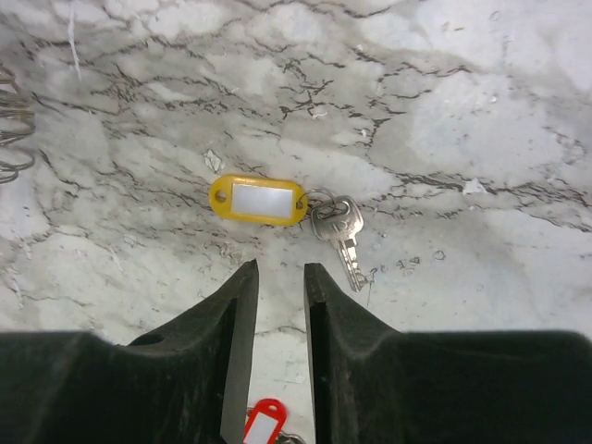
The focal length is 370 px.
Relative to my fingertips, how far to the side is the yellow-tagged key near (257,201), in m? Answer in JSON. Positive means right.
Answer: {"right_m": -0.012}
Estimate how far from the lens the yellow-tagged key near (257,201) is. Use m. Answer in JSON.
Answer: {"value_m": 0.180}
